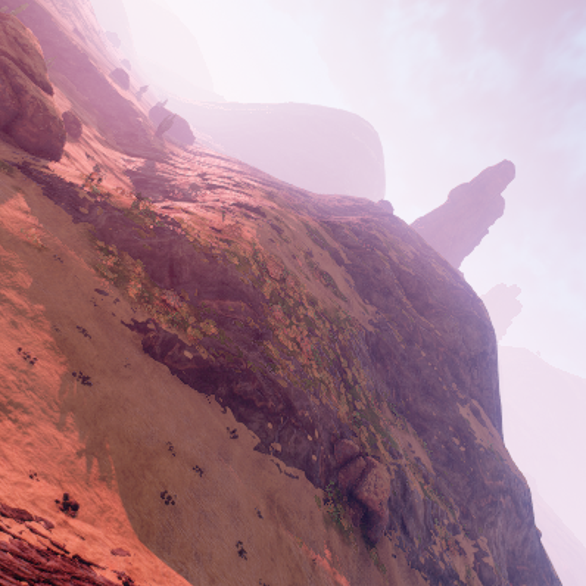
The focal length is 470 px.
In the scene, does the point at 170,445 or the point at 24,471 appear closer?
the point at 24,471

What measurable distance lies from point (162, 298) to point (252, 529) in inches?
456

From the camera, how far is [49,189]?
24612mm

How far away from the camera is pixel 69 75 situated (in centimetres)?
6363

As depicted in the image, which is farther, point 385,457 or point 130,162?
point 130,162

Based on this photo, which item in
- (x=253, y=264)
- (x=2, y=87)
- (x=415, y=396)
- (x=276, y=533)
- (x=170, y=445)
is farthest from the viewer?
(x=415, y=396)

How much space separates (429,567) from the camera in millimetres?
33515

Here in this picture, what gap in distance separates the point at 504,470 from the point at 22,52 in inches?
2145

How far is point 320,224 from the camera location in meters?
57.6

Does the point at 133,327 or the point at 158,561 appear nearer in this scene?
the point at 158,561

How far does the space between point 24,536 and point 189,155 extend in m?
63.7

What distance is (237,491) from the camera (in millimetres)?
21012

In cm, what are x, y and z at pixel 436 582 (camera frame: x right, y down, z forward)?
(970, 1907, 3344)

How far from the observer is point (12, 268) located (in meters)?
18.2

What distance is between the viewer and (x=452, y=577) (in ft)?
116

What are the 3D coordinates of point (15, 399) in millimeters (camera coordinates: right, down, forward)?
(-7628, 2843, 13896)

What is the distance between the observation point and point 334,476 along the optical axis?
28611 millimetres

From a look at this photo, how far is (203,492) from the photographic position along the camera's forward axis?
18713 millimetres

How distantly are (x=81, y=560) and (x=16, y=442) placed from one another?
3659 mm

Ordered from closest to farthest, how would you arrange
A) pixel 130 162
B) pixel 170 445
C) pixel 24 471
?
pixel 24 471 → pixel 170 445 → pixel 130 162

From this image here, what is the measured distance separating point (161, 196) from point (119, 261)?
24.1 metres

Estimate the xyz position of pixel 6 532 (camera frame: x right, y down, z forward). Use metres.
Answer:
(-5.34, 4.40, 9.74)

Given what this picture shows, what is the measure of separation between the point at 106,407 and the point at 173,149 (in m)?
56.0
